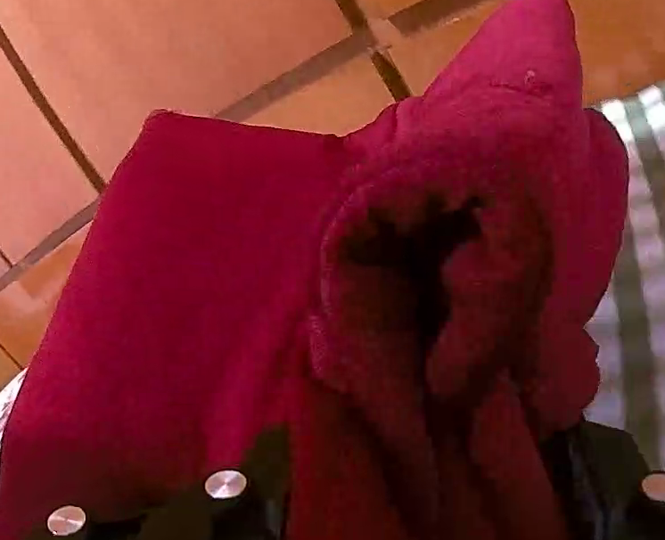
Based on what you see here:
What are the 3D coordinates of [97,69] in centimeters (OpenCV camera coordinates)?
(-26.7, -21.2, 54.1)

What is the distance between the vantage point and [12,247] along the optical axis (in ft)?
2.674

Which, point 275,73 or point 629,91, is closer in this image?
point 629,91

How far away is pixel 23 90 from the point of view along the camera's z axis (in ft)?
1.947

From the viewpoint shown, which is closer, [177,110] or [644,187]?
[644,187]

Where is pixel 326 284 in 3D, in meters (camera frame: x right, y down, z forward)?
(-0.001, 0.003, 0.101)

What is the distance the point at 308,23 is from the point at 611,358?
1.186 ft

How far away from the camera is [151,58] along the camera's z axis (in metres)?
0.510

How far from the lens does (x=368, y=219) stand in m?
0.097

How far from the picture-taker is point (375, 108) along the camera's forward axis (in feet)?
1.535

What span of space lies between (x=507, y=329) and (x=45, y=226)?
80.3 centimetres

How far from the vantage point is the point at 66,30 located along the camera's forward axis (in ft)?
1.707

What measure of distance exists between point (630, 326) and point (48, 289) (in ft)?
2.879

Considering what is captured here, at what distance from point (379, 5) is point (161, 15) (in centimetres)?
21.8

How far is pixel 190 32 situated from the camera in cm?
47.8

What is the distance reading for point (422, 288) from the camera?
0.103m

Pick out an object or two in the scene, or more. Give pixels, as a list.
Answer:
- garment (190,276)

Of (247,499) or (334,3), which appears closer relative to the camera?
(247,499)
